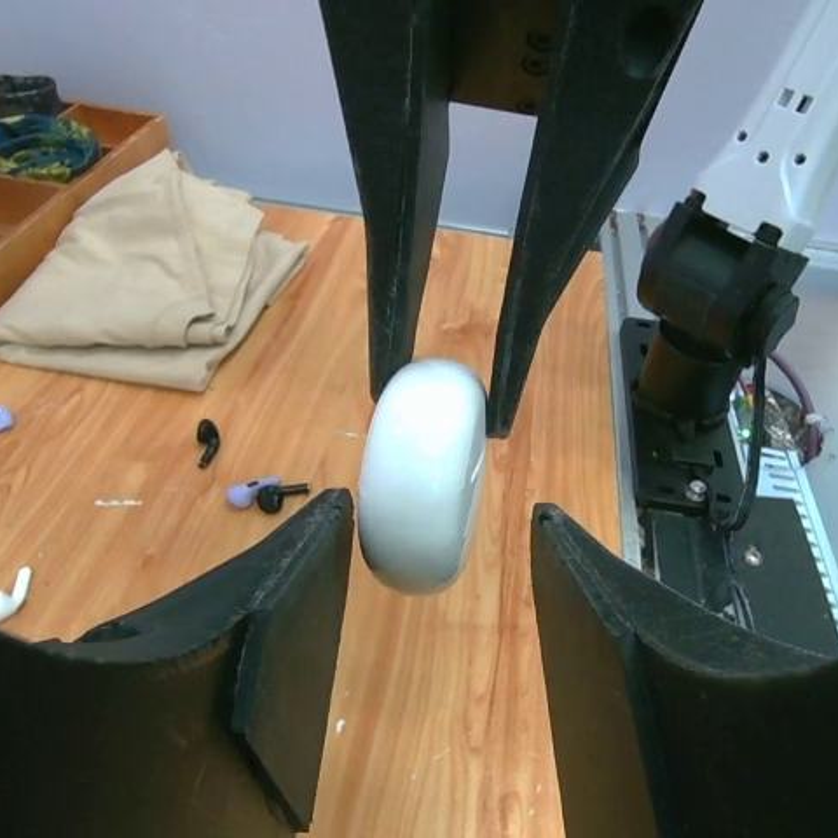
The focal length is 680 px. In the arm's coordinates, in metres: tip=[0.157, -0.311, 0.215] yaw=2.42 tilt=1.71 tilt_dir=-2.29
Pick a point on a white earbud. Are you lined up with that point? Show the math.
White earbud: at (423, 453)
Going straight down, the gripper lands at: (436, 509)
Offset right in the image ~ -0.004 m
Offset up in the image ~ -0.010 m (measured in the arm's xy plane; from this camera angle, the point appears above the landing spot)
Image right, in the arm's axes = (cos(yaw), sin(yaw)) = (cos(2.42), sin(2.42)) = (-0.751, 0.661)
Image up, in the arm's axes = (-sin(yaw), cos(yaw)) = (-0.661, -0.751)
Move = offset right * image right + offset up * image up = -0.004 * (-0.751, 0.661) + (-0.010) * (-0.661, -0.751) = (0.010, 0.005) m
Goal = tip + move = (0.157, -0.311) + (0.010, 0.005) = (0.167, -0.306) m
Distance to move = sqrt(0.010**2 + 0.005**2) = 0.011 m
Lined up (within 0.02 m)? 0.011 < 0.02, so yes
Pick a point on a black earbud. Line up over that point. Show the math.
Black earbud: at (206, 432)
Going straight down, the gripper lands at: (436, 509)
Offset right in the image ~ -0.140 m
Offset up in the image ~ 0.212 m
Image right, in the arm's axes = (cos(yaw), sin(yaw)) = (cos(2.42), sin(2.42)) = (-0.751, 0.661)
Image up, in the arm's axes = (-sin(yaw), cos(yaw)) = (-0.661, -0.751)
Move = offset right * image right + offset up * image up = -0.140 * (-0.751, 0.661) + 0.212 * (-0.661, -0.751) = (-0.035, -0.252) m
Goal = tip + move = (0.157, -0.311) + (-0.035, -0.252) = (0.122, -0.563) m
Distance to move = sqrt((-0.035)**2 + (-0.252)**2) = 0.254 m
Lined up to begin with (within 0.02 m)? 0.254 >= 0.02, so no
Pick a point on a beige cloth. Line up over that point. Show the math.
Beige cloth: at (163, 271)
Going straight down, the gripper lands at: (436, 509)
Offset right in the image ~ -0.209 m
Offset up in the image ~ 0.359 m
Image right, in the arm's axes = (cos(yaw), sin(yaw)) = (cos(2.42), sin(2.42)) = (-0.751, 0.661)
Image up, in the arm's axes = (-sin(yaw), cos(yaw)) = (-0.661, -0.751)
Move = offset right * image right + offset up * image up = -0.209 * (-0.751, 0.661) + 0.359 * (-0.661, -0.751) = (-0.080, -0.408) m
Goal = tip + move = (0.157, -0.311) + (-0.080, -0.408) = (0.077, -0.719) m
Distance to move = sqrt((-0.080)**2 + (-0.408)**2) = 0.416 m
Lined up to begin with (within 0.02 m)? 0.416 >= 0.02, so no
